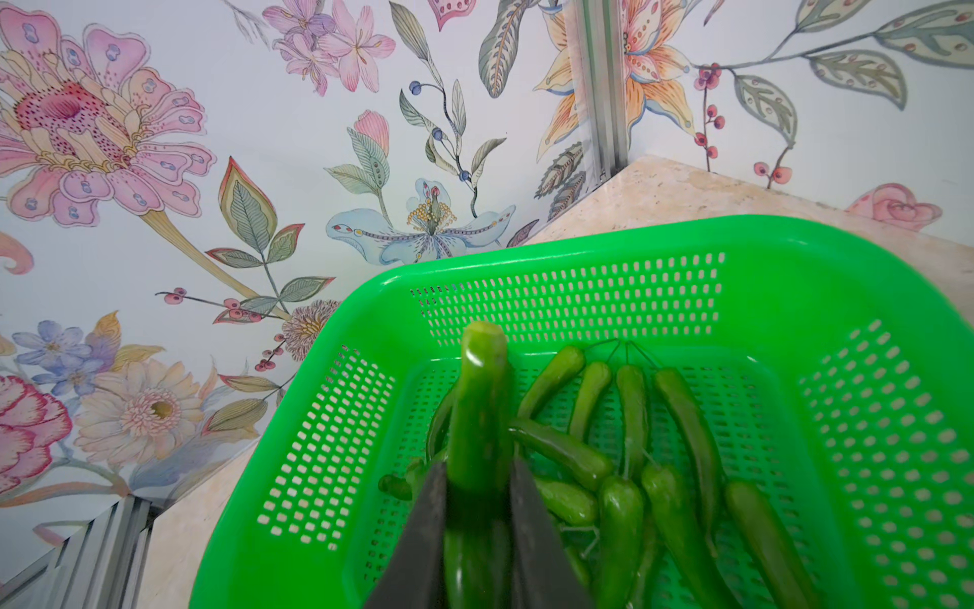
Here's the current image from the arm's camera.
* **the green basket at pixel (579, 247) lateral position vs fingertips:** Right: 7.3 centimetres
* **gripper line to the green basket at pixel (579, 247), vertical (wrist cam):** Up: 0.5 centimetres
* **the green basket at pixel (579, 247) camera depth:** 24.5 centimetres
